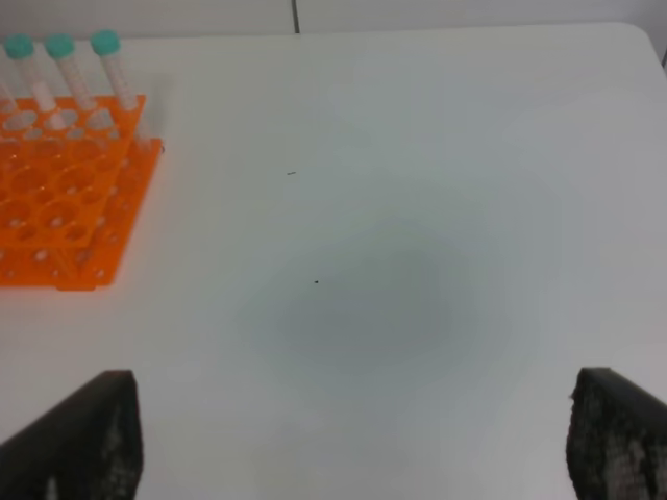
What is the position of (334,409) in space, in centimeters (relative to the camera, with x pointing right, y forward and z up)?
(-0.1, 40.6, -10.2)

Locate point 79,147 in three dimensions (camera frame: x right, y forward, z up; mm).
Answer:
(-206, 514, 83)

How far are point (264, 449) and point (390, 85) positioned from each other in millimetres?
381

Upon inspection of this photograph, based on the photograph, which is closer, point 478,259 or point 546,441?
point 546,441

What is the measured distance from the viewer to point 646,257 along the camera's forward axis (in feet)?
1.567

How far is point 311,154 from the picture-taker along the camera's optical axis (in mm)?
565

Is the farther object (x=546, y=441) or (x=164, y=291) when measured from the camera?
(x=164, y=291)

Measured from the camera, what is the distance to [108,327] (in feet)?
1.485

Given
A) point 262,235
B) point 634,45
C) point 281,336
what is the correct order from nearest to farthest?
1. point 281,336
2. point 262,235
3. point 634,45

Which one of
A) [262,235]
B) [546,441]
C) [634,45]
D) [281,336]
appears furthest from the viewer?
[634,45]

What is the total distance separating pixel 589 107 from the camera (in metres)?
0.593

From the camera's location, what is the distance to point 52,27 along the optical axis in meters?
0.700

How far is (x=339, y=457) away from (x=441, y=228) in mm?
202

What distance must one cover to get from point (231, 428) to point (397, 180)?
25.0 centimetres

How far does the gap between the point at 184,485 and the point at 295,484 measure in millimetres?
65

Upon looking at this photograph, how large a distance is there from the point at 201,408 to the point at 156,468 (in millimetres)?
44

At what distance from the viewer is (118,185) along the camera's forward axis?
522 millimetres

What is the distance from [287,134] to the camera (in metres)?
0.584

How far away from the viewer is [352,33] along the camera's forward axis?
688mm

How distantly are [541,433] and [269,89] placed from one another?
409 millimetres

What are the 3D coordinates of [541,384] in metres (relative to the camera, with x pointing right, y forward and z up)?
(0.133, 0.413, -0.087)

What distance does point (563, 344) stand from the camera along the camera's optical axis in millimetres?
432

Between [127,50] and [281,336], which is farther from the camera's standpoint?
[127,50]
